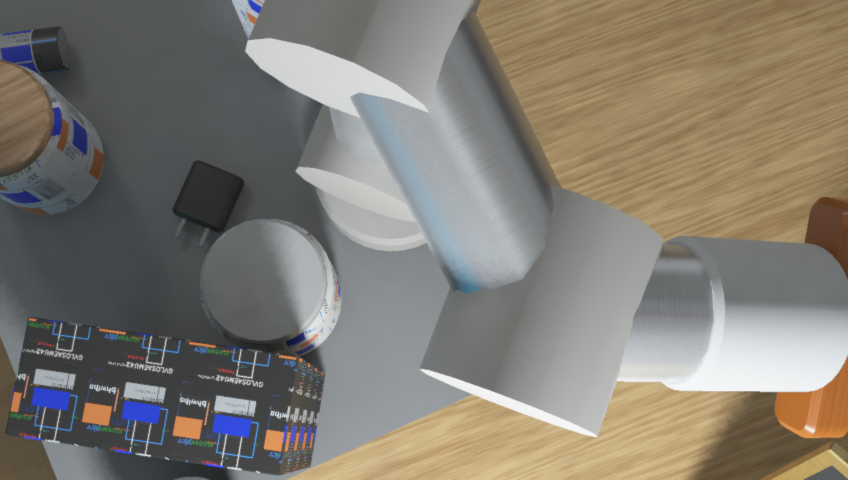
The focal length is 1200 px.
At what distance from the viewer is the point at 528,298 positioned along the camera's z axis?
507 mm

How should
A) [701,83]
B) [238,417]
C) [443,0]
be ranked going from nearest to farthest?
1. [443,0]
2. [238,417]
3. [701,83]

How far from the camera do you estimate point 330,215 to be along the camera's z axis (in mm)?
859

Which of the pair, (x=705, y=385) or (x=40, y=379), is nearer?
(x=705, y=385)

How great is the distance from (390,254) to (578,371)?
0.392 metres

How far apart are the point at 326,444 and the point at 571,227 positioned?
406 mm

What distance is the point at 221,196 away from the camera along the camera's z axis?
875mm

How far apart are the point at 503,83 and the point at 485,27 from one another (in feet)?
1.365

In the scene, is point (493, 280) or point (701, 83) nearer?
point (493, 280)

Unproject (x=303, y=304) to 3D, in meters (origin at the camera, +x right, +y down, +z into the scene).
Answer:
(-0.077, 0.041, 0.770)

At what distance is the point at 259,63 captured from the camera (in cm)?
52.0

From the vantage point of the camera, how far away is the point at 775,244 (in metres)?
0.581

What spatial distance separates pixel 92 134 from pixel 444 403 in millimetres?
321

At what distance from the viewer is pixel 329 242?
888 millimetres

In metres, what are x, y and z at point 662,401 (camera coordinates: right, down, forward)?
(0.173, 0.117, 0.870)

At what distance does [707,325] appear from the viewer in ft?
1.779

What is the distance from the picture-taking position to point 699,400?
2.856 feet
